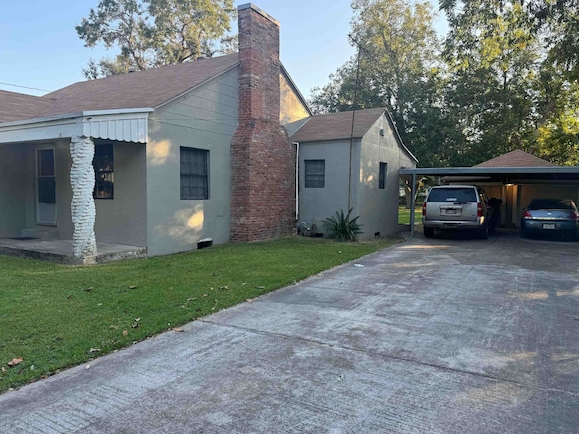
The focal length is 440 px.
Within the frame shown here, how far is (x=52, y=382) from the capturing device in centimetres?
371

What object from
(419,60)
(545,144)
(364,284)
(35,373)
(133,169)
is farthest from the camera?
(419,60)

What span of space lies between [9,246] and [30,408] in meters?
8.24

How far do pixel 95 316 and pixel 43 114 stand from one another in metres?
10.1

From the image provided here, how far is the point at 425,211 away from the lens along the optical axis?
46.9 ft

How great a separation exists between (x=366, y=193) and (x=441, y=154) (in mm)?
13108

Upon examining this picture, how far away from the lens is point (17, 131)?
957 centimetres

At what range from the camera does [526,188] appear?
19.7 meters

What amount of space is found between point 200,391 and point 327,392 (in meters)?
1.03

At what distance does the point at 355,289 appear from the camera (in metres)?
7.11

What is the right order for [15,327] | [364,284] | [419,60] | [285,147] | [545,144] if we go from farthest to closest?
[419,60] → [545,144] → [285,147] → [364,284] → [15,327]

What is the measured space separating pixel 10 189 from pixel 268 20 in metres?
8.65

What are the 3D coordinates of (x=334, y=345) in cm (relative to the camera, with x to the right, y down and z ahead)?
(47, 135, 456)

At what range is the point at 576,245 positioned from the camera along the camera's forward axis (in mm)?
13097

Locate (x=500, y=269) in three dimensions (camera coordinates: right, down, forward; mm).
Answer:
(4361, 1085, 8958)

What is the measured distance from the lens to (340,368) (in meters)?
3.98

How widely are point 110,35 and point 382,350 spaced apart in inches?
1377

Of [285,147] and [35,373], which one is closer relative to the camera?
[35,373]

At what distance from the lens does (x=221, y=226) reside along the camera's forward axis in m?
12.2

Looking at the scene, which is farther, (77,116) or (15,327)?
(77,116)

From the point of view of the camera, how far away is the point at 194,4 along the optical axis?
1253 inches

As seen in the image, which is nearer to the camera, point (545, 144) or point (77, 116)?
point (77, 116)

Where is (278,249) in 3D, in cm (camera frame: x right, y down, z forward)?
(-27, 82, 1108)
